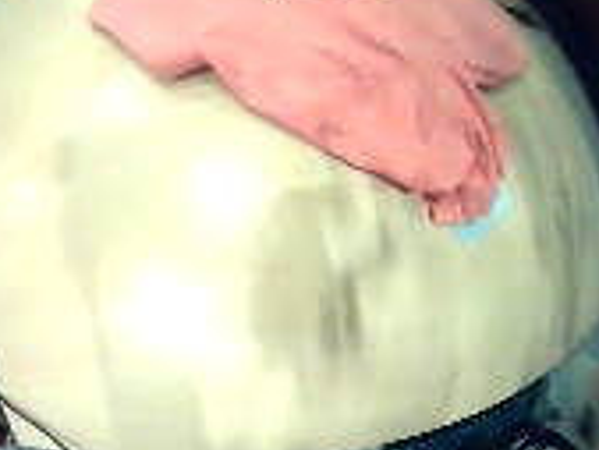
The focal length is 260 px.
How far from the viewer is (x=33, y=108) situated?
0.195 meters

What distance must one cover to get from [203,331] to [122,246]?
0.108 m

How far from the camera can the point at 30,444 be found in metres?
0.141

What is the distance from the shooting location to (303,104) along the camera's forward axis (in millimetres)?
225

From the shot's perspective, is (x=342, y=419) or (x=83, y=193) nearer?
(x=83, y=193)

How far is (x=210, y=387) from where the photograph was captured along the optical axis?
20.1cm

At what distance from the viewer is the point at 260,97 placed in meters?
0.218

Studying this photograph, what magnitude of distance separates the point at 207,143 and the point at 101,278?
0.156m

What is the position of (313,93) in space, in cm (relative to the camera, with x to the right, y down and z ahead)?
(1.9, -10.6, 22.6)

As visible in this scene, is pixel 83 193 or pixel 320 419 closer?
pixel 83 193

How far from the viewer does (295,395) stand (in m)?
0.215

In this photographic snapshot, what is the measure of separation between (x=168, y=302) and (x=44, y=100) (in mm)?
267

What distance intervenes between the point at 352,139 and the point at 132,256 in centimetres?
20.8

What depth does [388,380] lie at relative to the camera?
0.757 feet

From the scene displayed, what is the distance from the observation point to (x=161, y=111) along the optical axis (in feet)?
0.709

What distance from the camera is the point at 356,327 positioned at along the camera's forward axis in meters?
0.228

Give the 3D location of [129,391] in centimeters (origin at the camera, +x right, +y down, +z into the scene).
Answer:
(-15.3, 16.1, 18.5)

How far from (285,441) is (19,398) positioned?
0.346 metres

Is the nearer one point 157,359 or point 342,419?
point 157,359

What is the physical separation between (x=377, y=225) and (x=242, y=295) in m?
0.125

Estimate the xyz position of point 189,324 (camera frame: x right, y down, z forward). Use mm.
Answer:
(-89, 84, 203)
